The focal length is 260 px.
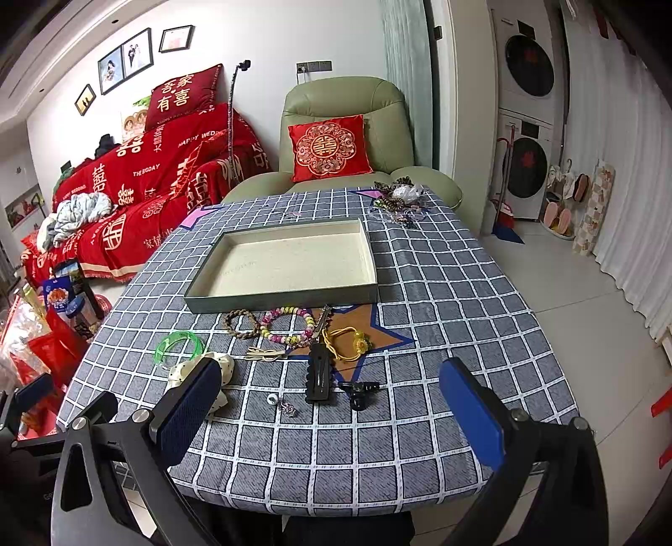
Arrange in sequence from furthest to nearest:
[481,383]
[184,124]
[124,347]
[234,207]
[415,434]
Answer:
1. [184,124]
2. [234,207]
3. [124,347]
4. [481,383]
5. [415,434]

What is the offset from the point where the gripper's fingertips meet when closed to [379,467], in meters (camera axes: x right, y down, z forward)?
(0.045, 0.129, 0.062)

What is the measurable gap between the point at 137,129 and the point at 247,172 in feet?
4.028

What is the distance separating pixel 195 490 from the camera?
0.170m

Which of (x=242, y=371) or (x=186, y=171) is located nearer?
(x=242, y=371)

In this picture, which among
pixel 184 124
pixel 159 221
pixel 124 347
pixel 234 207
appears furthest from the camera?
pixel 184 124

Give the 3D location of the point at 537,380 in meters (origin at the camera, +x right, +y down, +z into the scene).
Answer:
(0.252, 0.113, 0.221)

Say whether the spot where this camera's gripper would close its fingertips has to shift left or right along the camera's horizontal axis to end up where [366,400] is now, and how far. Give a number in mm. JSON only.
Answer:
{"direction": "right", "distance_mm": 37}

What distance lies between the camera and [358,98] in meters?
1.187

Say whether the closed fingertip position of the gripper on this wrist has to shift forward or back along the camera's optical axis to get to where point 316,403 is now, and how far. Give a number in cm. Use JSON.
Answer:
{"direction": "forward", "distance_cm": 12.1}

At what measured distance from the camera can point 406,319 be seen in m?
0.327

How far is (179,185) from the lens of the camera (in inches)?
46.60

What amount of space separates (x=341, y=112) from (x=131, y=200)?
169.4 cm

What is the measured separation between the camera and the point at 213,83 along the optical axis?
4.262ft

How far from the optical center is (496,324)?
0.973 feet

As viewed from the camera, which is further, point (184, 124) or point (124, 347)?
point (184, 124)

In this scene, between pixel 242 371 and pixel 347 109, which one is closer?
pixel 242 371

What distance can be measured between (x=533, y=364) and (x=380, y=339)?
20.7cm

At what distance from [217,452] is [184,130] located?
196.5 centimetres

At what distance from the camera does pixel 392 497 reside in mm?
165

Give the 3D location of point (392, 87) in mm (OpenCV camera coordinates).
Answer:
(380, -1196, 1174)

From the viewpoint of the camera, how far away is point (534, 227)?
1.606 metres

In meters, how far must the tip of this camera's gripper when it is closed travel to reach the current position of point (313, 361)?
0.166

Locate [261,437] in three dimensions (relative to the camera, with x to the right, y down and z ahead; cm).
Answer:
(-6.8, 15.1, 22.2)

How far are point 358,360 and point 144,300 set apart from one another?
16.40 inches

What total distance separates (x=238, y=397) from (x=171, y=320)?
0.646 ft

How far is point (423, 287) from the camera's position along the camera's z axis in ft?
1.214
